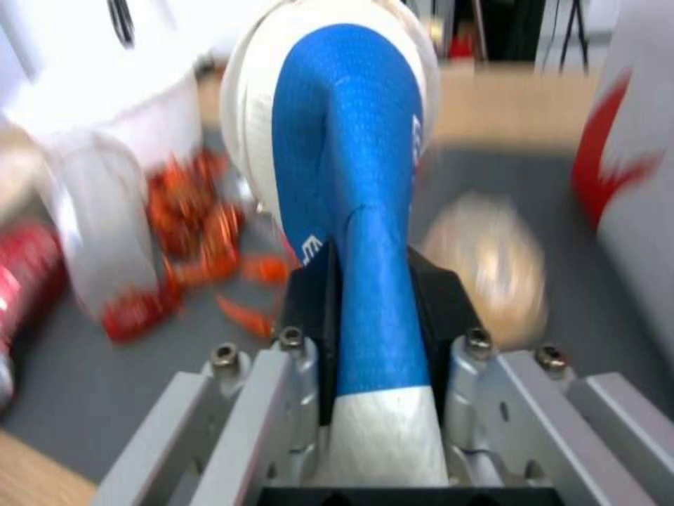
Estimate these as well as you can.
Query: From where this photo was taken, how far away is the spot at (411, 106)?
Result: 13.2 centimeters
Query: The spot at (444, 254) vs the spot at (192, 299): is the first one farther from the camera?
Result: No
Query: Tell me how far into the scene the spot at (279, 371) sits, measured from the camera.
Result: 7.4 centimeters
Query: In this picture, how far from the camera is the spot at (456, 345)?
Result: 8.6 centimeters
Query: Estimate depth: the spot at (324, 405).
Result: 8.9 centimeters
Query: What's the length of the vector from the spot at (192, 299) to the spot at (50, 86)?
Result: 37.5 centimeters
